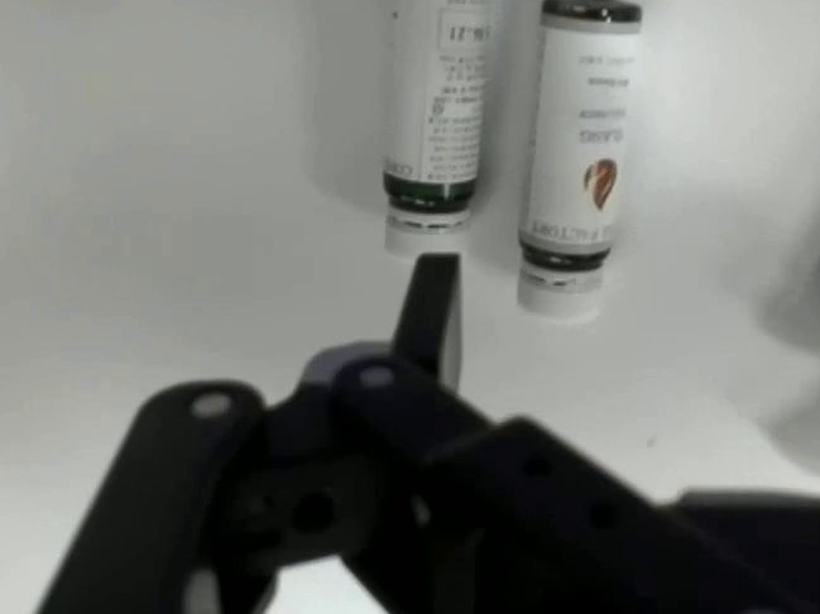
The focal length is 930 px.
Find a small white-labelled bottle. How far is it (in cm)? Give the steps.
Pixel: (589, 22)
Opposite edges: (531, 152), (624, 162)
Size in pixels = sqrt((624 - 531)**2 + (162 - 152)**2) = 94 px
Actual size ~ 2.3 cm
Depth = focal length * actual size / size in pixels = 930 * 2.3 / 94 = 22.8 cm
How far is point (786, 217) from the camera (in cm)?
23.2
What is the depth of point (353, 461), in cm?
11.2
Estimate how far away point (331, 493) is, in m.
0.114
